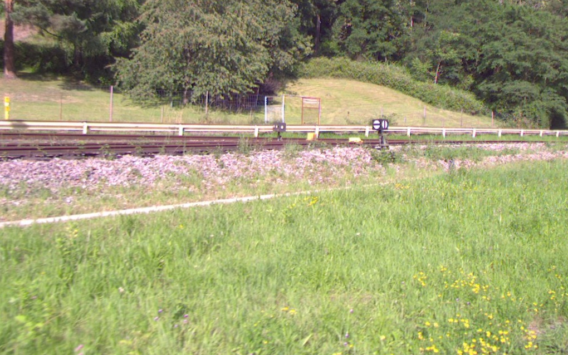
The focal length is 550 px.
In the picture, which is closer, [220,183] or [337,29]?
[220,183]

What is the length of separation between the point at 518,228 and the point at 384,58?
6945cm

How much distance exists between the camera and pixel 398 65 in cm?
7140

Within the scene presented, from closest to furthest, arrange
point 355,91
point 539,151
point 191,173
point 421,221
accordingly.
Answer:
1. point 421,221
2. point 191,173
3. point 539,151
4. point 355,91

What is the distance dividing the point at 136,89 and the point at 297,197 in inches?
1205

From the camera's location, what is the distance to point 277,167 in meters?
10.9

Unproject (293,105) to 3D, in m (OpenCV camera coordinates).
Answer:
(0.79, -5.99, 47.51)

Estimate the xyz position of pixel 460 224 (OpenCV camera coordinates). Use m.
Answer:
(2.17, 0.55, 6.85)

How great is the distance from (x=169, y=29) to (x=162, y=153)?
26.8m

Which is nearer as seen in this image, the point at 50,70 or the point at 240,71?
the point at 240,71

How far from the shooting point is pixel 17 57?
4179cm

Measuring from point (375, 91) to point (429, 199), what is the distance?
5275 centimetres

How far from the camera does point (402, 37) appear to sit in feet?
230

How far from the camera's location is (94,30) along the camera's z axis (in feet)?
132

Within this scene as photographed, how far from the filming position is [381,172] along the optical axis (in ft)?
41.3

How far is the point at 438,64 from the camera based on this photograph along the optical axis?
63.7 meters

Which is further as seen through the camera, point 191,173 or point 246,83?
point 246,83

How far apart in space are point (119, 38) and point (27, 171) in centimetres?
3763

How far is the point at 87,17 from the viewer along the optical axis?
1577 inches

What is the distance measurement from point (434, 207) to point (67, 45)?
3680 cm

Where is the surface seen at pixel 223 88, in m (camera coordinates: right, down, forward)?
(-4.13, -5.83, 37.08)

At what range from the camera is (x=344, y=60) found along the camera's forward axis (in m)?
65.3

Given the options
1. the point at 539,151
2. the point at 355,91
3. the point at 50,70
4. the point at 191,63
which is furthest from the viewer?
the point at 355,91
